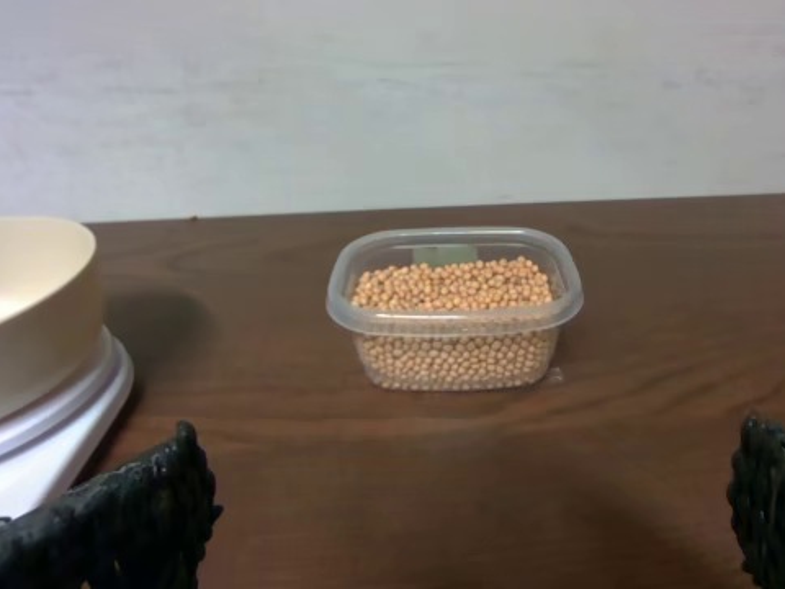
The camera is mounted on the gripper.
Prompt: In order to align with the bowl at pixel (22, 287), should the arm translate left or right?
Response: Left for the bowl at pixel (22, 287).

Prompt: Tell me which way, left or right, the TCP should go for the scale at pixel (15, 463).
Response: Easy: left.

Prompt: How far forward along the gripper's axis does the scale sit relative to the gripper's fingertips? No need to be exact.
Response: That'd be 140 mm.

